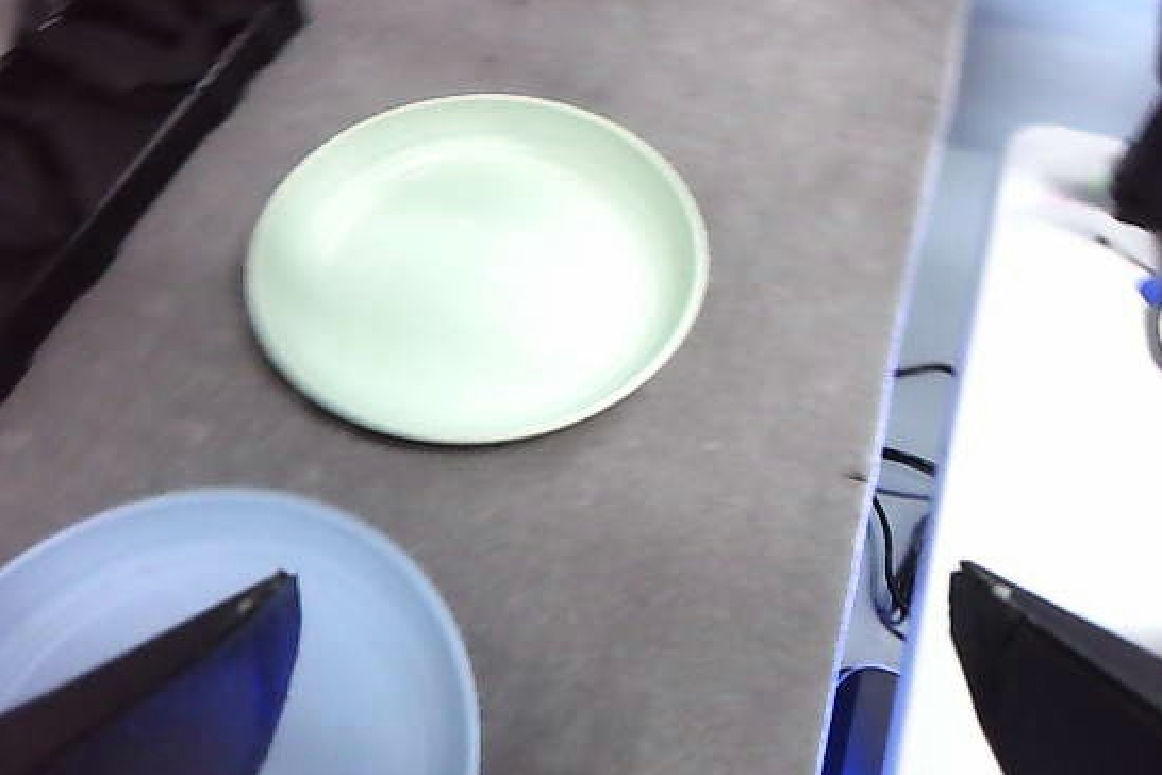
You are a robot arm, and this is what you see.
To get the blue plate @ (367, 722) to the green plate @ (477, 265), which way does it have to go in the frame: down or up?
Up
With the gripper fingers opening to 400 millimeters, is the green plate @ (477, 265) too wide to fit between them? Answer yes or no.
No
Horizontally speaking, does the blue plate @ (367, 722) need to move left or right to be in the middle of the image?
Right
